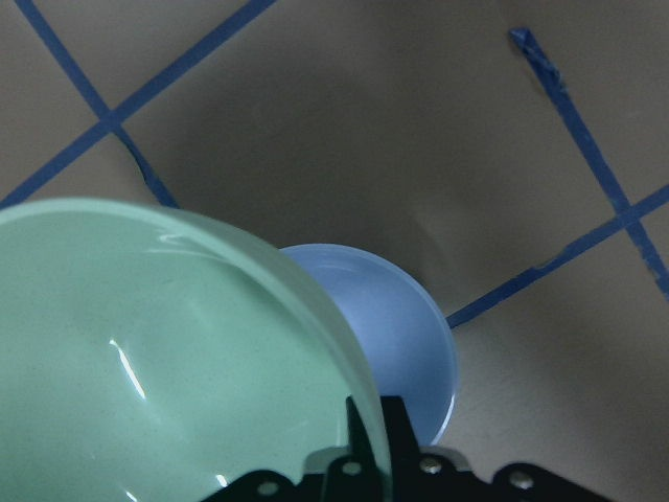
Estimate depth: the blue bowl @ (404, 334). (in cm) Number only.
30.3
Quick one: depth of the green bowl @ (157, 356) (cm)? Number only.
19.8
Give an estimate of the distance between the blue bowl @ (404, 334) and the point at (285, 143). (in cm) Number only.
14.1
